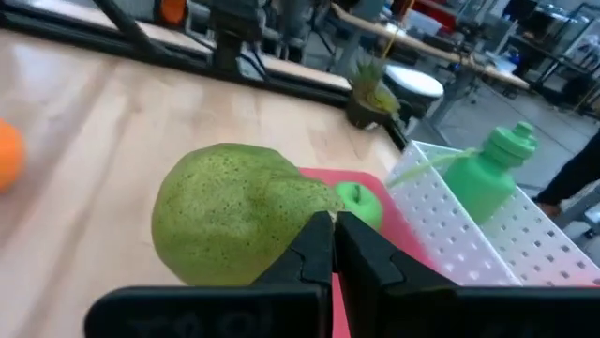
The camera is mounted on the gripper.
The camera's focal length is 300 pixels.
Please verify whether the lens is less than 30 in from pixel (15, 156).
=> yep
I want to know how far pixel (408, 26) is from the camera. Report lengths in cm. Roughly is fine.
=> approximately 221 cm
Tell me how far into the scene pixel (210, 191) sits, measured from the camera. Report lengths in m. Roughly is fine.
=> approximately 0.13 m
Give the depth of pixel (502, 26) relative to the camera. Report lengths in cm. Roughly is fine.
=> approximately 305 cm
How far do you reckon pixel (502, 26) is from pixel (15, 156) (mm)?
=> approximately 3879 mm
